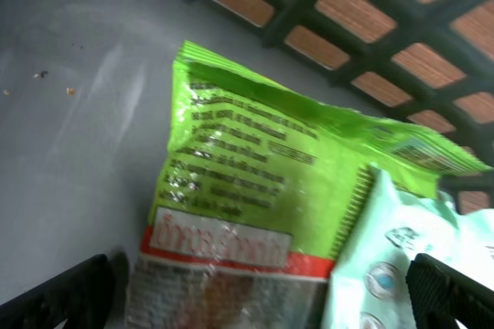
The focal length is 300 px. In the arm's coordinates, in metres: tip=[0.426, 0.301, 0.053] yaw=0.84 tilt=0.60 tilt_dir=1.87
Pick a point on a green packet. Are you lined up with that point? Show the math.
Green packet: pixel (264, 183)
Going straight down, the gripper lands at: (259, 270)
Error right in the picture ≈ -0.003 m
Error up in the picture ≈ 0.028 m
Picture right, in the arm's axes = (cos(yaw), sin(yaw)) = (cos(0.84), sin(0.84)) = (0.667, 0.745)
Picture up, in the arm's axes = (-sin(yaw), cos(yaw)) = (-0.745, 0.667)
Move = error right · picture right + error up · picture up = -0.003 · (0.667, 0.745) + 0.028 · (-0.745, 0.667) = (-0.023, 0.016) m
Target = tip + move = (0.426, 0.301) + (-0.023, 0.016) = (0.403, 0.317) m
Distance to move = √((-0.023)² + 0.016²) = 0.028 m
Lined up (within 0.02 m)? 0.028 ≥ 0.02, so no
